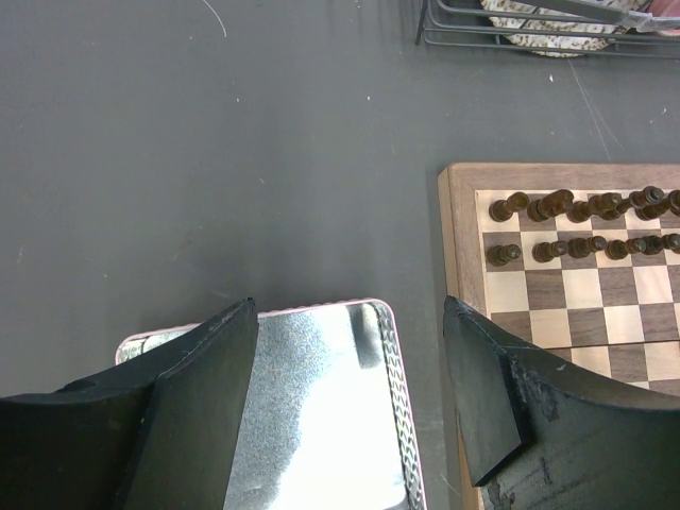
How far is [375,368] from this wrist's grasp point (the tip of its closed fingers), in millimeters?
171

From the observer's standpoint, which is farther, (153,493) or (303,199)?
(303,199)

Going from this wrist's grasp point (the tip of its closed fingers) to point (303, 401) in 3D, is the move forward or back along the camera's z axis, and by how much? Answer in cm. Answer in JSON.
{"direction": "forward", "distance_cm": 14.7}

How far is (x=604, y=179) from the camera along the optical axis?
0.332 meters

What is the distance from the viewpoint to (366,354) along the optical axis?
0.307 metres

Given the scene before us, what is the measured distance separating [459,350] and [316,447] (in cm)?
20.7

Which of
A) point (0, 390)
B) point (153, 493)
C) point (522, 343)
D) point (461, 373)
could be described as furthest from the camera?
point (0, 390)

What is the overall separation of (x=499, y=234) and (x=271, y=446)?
226mm

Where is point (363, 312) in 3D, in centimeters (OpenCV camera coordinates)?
(1.4, 4.3, 31.1)

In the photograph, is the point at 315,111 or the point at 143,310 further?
the point at 315,111

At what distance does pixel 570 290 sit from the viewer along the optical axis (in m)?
0.312

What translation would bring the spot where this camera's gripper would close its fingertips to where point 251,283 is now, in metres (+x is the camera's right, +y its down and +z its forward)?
(-0.070, 0.001, 0.157)

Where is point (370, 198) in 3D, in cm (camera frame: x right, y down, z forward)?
(2.0, -4.5, 32.8)

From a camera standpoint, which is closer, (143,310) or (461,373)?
(461,373)

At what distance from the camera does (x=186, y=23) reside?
33.0cm

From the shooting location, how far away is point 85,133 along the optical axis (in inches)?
12.06

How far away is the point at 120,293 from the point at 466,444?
0.262 meters

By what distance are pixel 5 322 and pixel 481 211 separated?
345 millimetres

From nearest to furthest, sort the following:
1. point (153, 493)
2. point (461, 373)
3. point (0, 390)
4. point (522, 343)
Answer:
1. point (153, 493)
2. point (522, 343)
3. point (461, 373)
4. point (0, 390)

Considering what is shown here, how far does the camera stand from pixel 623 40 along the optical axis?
1.165ft

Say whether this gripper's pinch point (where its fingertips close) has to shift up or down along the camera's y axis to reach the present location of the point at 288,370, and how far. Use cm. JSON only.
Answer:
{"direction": "down", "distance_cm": 6.3}

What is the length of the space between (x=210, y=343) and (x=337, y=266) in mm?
216

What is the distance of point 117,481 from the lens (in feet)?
0.218

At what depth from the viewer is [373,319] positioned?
0.311 m

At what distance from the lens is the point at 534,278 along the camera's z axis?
12.19 inches

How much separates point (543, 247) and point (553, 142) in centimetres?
10.9

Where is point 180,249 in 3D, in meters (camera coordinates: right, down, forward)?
(-0.121, -0.005, 0.303)
